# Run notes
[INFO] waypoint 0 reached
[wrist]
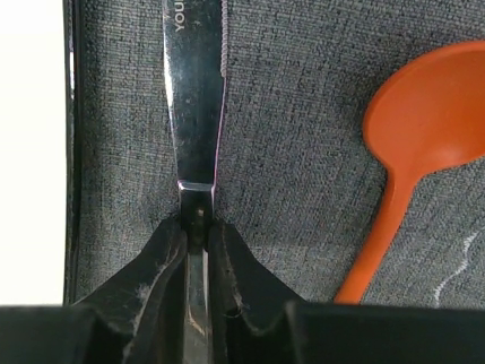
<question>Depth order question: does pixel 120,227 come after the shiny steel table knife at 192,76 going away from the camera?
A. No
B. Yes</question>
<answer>B</answer>
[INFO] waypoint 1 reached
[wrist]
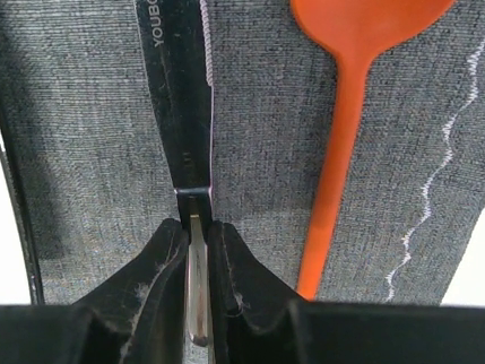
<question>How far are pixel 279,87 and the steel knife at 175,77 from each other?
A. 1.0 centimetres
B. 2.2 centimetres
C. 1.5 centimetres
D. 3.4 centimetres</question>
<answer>D</answer>
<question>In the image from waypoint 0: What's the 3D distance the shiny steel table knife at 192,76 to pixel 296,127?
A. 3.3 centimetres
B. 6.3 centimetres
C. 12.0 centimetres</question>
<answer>A</answer>
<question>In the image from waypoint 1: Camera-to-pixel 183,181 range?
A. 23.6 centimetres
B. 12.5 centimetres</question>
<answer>B</answer>
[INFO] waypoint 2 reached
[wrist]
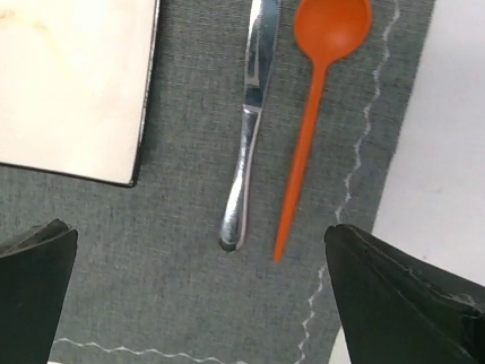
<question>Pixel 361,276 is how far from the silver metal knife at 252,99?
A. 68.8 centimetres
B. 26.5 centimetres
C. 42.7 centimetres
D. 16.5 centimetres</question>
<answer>D</answer>
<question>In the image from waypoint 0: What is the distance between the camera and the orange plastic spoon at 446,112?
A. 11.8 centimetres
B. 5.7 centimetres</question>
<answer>A</answer>
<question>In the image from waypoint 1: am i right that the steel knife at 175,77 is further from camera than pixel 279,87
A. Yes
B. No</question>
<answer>B</answer>
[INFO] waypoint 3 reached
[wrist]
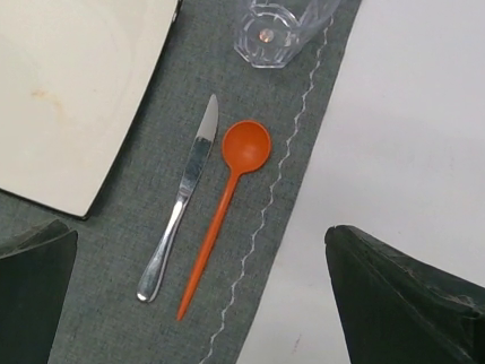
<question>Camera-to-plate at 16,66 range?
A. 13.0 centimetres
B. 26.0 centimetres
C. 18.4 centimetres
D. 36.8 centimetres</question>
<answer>D</answer>
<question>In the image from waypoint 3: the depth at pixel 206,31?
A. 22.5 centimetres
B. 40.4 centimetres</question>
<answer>B</answer>
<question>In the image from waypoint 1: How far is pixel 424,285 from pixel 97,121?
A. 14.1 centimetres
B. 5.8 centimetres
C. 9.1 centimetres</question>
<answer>A</answer>
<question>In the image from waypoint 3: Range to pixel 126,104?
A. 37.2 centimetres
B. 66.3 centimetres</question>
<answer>A</answer>
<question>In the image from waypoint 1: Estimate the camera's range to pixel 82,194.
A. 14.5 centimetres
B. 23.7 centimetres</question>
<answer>A</answer>
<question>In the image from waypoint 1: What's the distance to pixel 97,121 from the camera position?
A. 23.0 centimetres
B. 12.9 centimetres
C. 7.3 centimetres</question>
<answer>B</answer>
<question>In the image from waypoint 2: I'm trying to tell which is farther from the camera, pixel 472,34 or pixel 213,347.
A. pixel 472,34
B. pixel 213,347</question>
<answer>B</answer>
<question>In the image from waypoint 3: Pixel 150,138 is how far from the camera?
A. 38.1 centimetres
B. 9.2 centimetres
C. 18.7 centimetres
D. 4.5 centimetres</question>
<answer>A</answer>
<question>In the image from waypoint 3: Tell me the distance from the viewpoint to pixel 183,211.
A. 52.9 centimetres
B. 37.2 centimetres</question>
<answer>B</answer>
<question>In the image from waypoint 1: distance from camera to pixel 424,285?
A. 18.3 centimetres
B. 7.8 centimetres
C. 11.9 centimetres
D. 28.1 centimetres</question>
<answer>A</answer>
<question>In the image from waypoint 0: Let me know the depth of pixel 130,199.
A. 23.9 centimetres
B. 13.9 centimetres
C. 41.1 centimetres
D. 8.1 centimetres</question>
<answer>B</answer>
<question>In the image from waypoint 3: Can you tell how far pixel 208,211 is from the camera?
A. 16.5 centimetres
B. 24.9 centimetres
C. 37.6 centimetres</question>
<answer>C</answer>
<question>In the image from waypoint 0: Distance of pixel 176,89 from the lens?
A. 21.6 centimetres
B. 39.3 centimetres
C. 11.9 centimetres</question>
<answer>C</answer>
